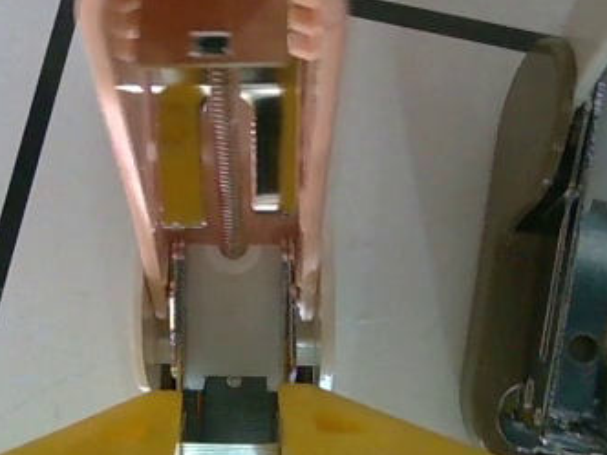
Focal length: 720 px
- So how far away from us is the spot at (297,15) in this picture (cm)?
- 6.4 centimeters
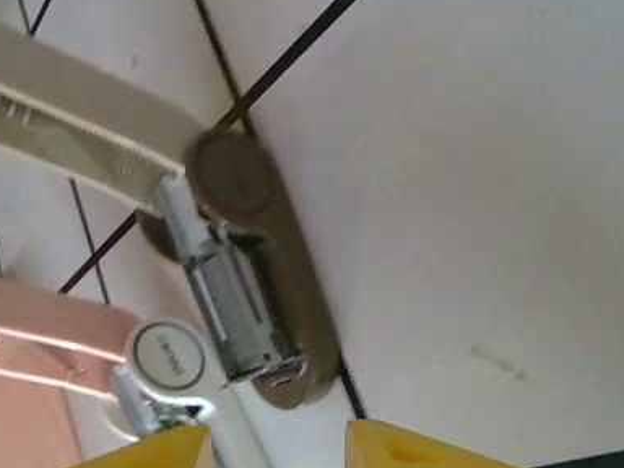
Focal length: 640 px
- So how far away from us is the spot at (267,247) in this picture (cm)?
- 14.7 centimeters
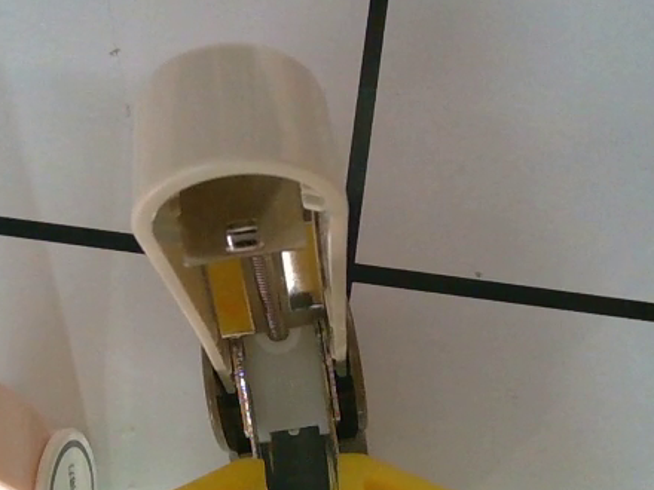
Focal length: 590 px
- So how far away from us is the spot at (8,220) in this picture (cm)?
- 12.2 centimeters
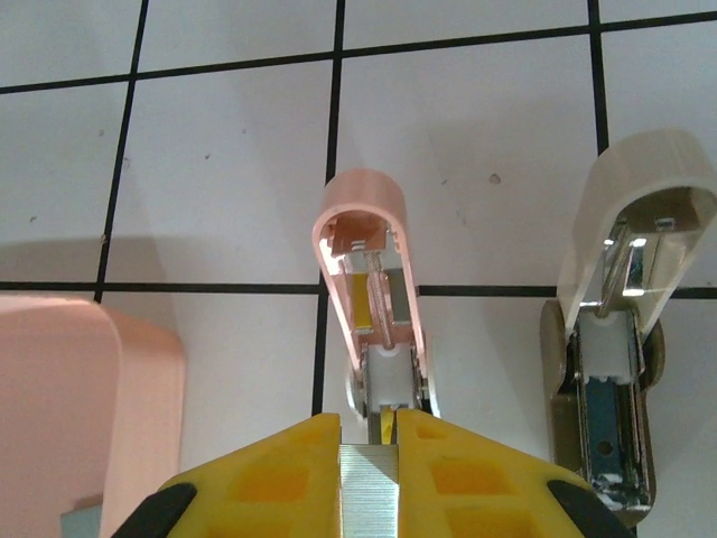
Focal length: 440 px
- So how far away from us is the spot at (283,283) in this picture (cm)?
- 17.1 centimeters
